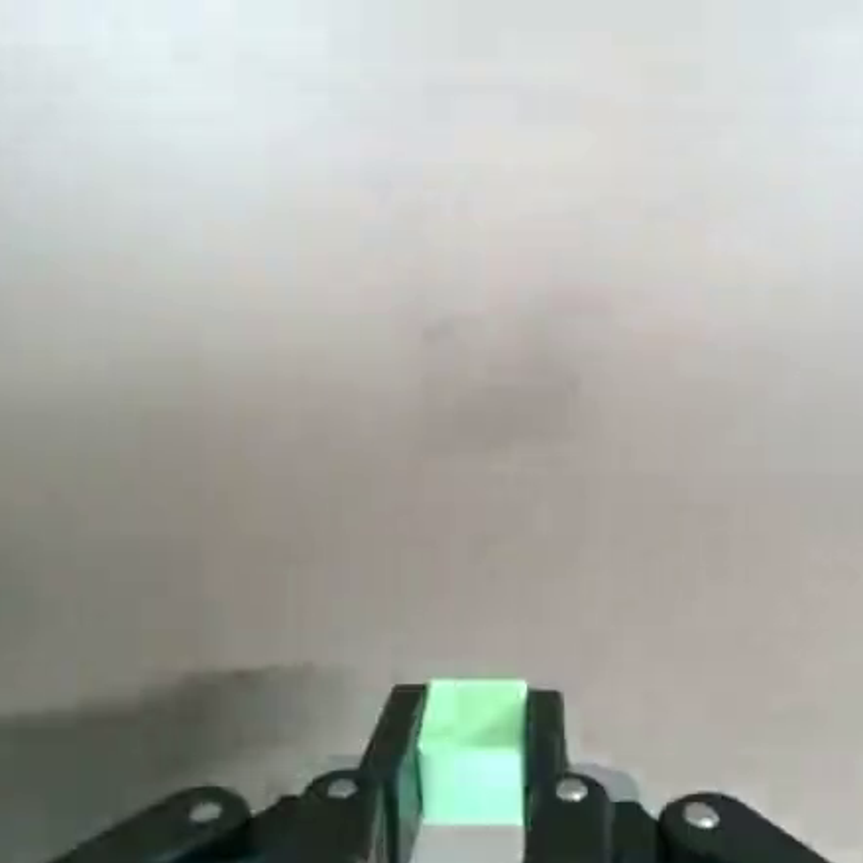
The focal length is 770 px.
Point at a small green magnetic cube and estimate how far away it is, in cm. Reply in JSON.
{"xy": [470, 746], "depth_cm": 13.8}
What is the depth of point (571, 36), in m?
0.182
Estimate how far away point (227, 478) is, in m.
0.193
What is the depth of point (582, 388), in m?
0.206
